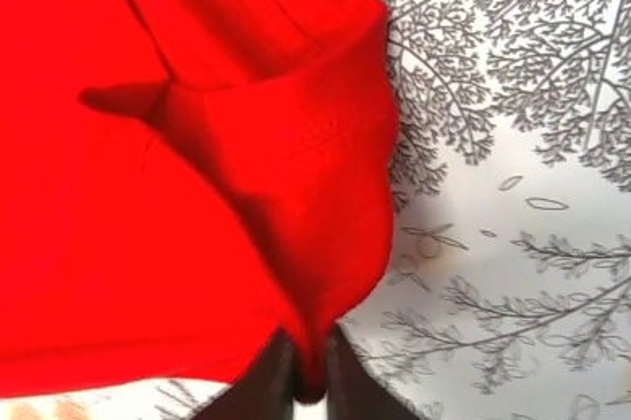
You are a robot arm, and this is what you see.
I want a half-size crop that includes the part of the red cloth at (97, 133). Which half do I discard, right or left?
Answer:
right
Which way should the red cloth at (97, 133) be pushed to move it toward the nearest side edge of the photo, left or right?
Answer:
left
